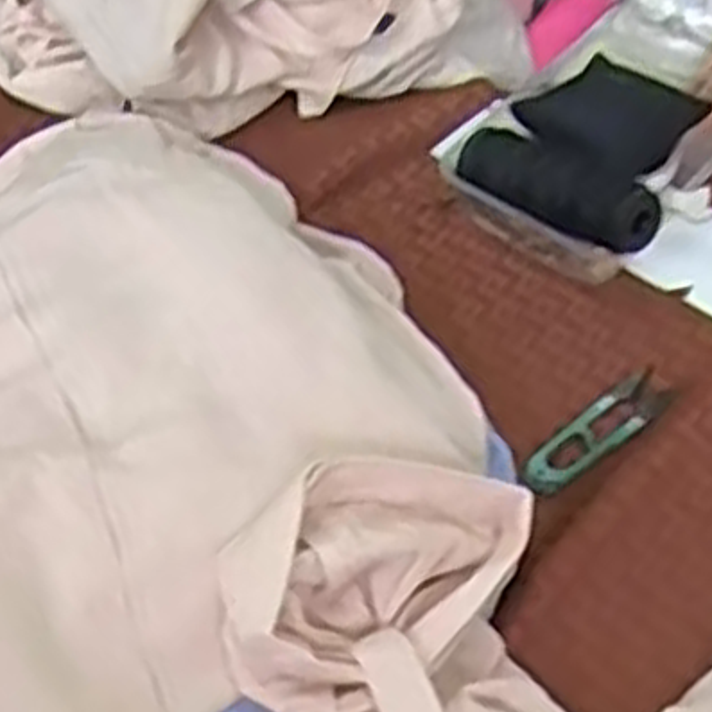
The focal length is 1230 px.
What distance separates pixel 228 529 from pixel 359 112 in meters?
0.349

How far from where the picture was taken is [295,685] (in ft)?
1.505

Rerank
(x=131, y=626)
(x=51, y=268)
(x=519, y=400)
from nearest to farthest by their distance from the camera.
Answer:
1. (x=131, y=626)
2. (x=51, y=268)
3. (x=519, y=400)

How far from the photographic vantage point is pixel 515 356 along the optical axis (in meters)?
0.636

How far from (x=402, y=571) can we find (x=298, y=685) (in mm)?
61

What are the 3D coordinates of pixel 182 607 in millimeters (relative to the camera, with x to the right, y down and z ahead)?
(-66, 95, 461)

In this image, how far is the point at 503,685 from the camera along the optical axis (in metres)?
0.486

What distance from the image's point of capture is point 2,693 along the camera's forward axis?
42.9 centimetres

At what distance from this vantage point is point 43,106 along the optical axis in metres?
0.735

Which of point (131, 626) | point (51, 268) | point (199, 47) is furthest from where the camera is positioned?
point (199, 47)

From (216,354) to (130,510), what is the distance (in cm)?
7.8

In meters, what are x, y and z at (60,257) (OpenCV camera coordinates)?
(-0.134, -0.045, 0.550)

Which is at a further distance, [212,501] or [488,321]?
[488,321]

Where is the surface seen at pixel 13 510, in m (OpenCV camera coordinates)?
(-0.131, 0.059, 0.462)

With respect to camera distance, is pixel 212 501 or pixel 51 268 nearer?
pixel 212 501

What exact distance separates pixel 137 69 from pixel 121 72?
14mm

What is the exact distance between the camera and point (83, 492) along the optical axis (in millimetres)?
472

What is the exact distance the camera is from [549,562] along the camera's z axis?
55.2 centimetres

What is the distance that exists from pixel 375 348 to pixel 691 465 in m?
0.168

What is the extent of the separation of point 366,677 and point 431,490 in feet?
0.263

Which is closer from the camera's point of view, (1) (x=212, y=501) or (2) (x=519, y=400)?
(1) (x=212, y=501)

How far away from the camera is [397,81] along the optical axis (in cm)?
74.8

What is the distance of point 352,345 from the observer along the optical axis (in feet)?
1.747
